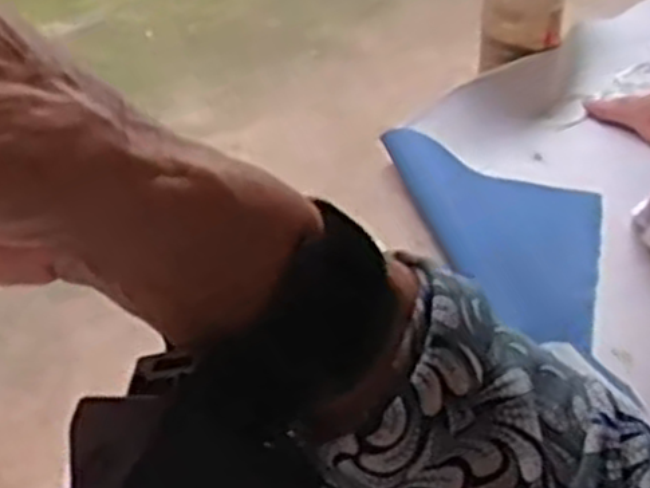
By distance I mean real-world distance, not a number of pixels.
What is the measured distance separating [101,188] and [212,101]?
2002 mm

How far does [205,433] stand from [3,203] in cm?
8.9

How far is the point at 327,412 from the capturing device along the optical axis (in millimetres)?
290

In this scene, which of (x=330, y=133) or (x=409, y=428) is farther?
(x=330, y=133)

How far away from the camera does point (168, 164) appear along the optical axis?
0.24m

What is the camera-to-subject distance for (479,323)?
294 millimetres

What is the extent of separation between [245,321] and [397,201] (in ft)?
5.53

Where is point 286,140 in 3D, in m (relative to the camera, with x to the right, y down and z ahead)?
(-0.075, -0.204, 2.055)

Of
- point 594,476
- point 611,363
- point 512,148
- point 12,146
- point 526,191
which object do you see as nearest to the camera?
point 12,146

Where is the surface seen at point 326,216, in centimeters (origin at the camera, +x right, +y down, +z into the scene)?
(0.1, -0.7, 27.6)

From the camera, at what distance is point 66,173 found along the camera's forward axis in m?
0.22

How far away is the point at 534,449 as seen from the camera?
0.29 m

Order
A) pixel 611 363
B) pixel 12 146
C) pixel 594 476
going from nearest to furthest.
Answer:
pixel 12 146, pixel 594 476, pixel 611 363

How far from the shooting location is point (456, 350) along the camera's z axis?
0.28m

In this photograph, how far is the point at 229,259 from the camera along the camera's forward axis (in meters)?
0.26

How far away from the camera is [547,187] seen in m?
1.95

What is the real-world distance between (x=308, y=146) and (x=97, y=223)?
181.7cm

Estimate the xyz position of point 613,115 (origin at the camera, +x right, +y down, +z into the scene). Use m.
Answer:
(0.643, -0.286, 2.268)

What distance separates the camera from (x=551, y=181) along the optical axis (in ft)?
6.57

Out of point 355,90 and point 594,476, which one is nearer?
point 594,476

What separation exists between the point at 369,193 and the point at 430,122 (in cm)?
24.7

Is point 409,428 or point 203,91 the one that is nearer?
point 409,428

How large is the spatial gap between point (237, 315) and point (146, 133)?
0.177ft
